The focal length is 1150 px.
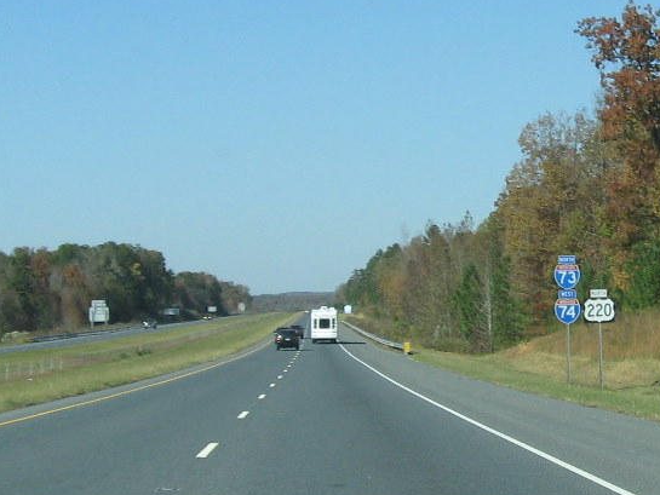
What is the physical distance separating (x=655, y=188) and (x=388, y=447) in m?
43.8

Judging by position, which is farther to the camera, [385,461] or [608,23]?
[608,23]

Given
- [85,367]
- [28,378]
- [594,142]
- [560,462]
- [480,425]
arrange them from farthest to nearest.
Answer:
[594,142] → [85,367] → [28,378] → [480,425] → [560,462]

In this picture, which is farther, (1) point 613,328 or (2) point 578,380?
(1) point 613,328

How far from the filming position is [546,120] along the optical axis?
79.8 m

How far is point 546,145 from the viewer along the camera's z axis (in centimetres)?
7998

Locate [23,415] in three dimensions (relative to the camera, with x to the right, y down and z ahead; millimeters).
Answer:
(-7329, 4026, 27110)

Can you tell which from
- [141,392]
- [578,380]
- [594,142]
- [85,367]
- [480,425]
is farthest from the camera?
[594,142]

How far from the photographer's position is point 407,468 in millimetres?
15484

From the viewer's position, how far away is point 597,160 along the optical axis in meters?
77.1

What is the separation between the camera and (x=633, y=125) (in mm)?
58747

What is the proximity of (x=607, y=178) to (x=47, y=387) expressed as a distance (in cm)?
3957

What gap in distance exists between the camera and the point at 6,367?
58.2m

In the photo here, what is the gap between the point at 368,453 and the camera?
17.6 m

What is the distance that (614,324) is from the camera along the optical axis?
6126 cm

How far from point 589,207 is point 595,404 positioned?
51.2 metres

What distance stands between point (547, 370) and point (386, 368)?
767cm

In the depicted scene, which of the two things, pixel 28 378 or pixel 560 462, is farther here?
pixel 28 378

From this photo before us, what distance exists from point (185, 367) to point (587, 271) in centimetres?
2794

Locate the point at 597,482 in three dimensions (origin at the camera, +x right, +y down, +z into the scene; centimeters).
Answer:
(320, 282, 1391)

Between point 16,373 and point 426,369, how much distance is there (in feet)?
67.5

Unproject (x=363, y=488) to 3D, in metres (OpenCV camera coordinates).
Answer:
(0.40, 2.85, 13.57)

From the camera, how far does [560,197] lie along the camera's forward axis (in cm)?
7776
